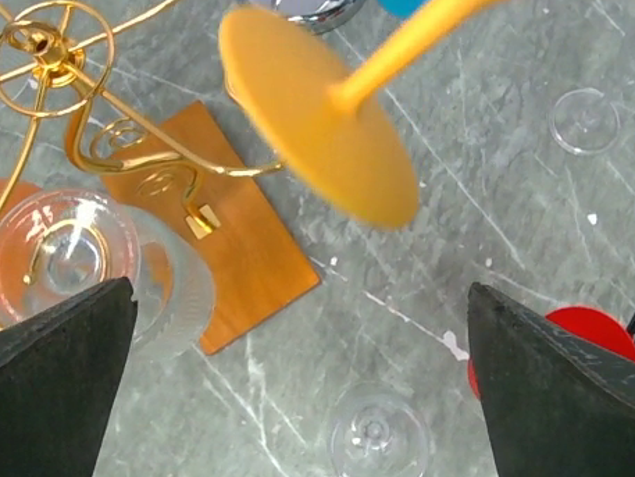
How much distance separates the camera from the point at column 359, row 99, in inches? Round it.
6 inches
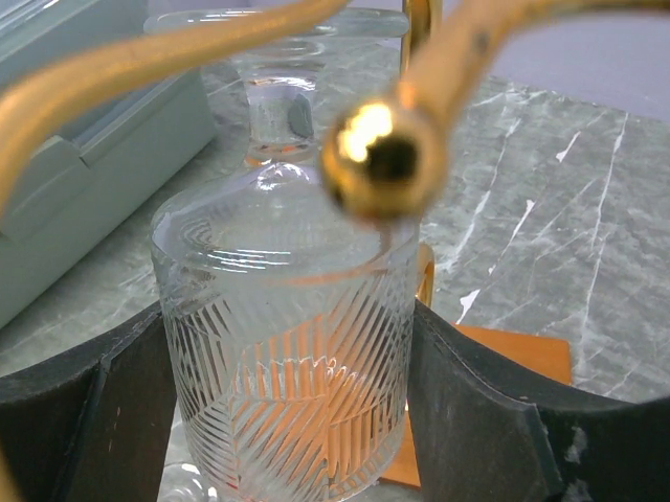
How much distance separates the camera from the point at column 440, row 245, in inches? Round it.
17 inches
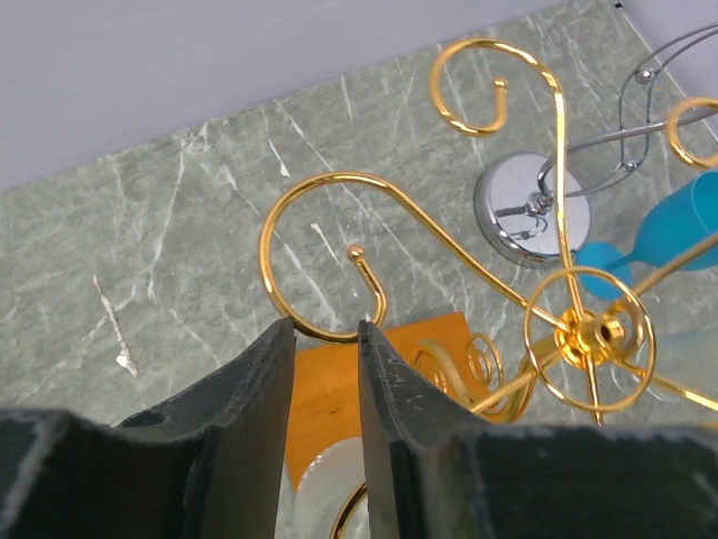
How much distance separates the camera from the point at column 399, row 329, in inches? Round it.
20 inches
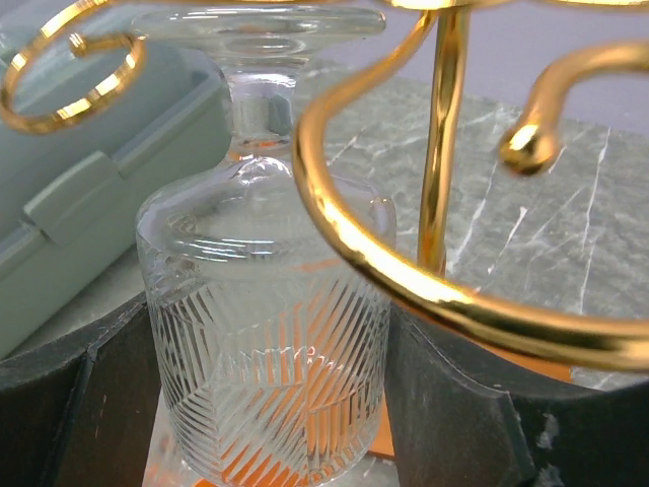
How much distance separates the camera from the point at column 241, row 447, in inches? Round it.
4 inches
